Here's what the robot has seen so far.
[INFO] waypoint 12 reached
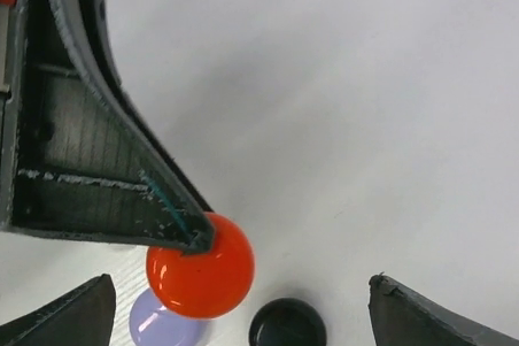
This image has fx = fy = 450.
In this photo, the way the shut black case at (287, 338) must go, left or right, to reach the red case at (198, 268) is left.
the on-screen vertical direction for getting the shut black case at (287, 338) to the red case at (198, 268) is up
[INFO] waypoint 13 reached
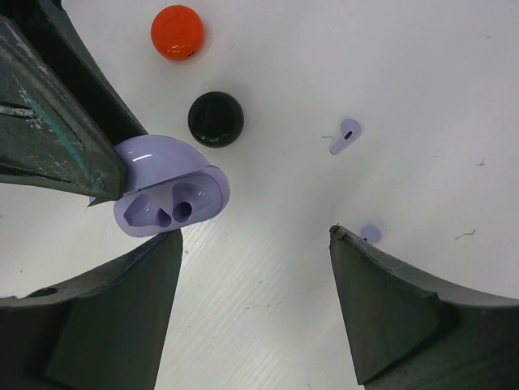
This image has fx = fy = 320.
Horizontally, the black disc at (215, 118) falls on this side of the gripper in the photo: left
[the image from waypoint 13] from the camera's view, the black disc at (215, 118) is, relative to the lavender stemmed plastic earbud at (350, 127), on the left.
